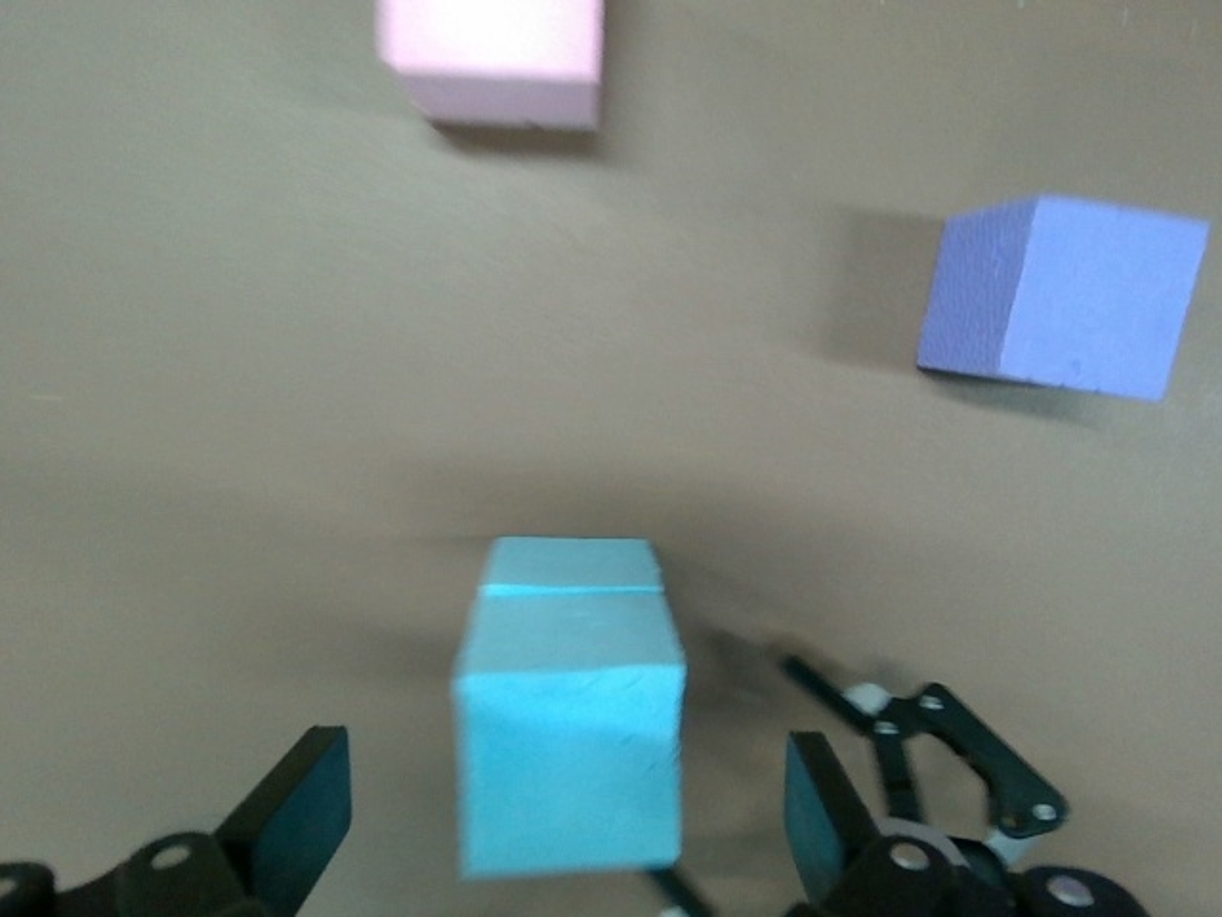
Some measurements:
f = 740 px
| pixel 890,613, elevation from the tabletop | 0.0 cm |
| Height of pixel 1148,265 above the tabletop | 6.0 cm |
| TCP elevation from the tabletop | 14.7 cm |
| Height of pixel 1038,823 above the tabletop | 10.3 cm |
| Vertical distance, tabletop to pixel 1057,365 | 5.9 cm |
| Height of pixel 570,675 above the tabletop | 12.2 cm |
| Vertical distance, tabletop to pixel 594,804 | 12.2 cm |
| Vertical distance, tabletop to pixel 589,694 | 12.2 cm |
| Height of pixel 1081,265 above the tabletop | 5.9 cm |
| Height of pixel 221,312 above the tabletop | 0.0 cm |
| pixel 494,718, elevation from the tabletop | 12.3 cm |
